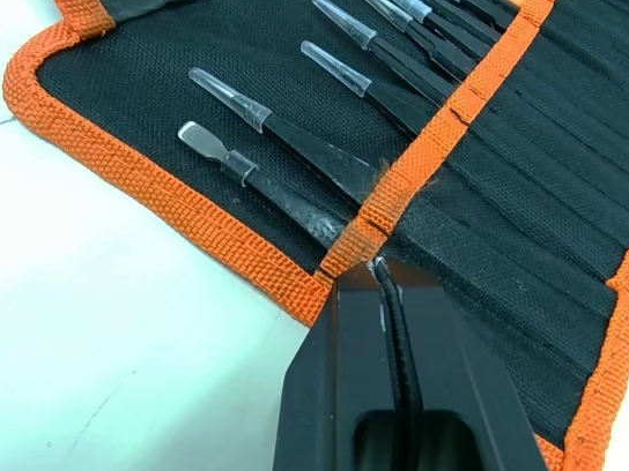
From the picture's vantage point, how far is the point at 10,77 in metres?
0.108

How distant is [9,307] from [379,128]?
100 millimetres

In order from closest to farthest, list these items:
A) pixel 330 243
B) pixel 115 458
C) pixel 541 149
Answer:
pixel 115 458, pixel 330 243, pixel 541 149

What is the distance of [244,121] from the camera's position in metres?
0.120

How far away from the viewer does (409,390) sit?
61 mm

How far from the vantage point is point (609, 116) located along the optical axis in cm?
15.5

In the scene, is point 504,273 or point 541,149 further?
point 541,149

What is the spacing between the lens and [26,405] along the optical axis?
3.50 inches

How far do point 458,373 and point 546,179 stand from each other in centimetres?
9.4

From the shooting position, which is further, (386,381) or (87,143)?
(87,143)

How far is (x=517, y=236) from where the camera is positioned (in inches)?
4.80

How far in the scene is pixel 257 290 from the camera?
10.7 centimetres

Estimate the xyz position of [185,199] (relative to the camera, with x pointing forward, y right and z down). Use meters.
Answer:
(0.109, -0.031, -0.009)

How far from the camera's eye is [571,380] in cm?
10.6

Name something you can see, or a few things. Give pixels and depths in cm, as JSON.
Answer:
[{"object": "tweezers", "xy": [398, 351], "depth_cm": 6.7}]

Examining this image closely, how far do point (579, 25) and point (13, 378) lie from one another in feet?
0.678

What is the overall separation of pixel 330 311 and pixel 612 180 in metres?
0.115

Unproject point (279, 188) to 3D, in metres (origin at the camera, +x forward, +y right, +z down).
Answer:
(0.111, -0.009, -0.011)
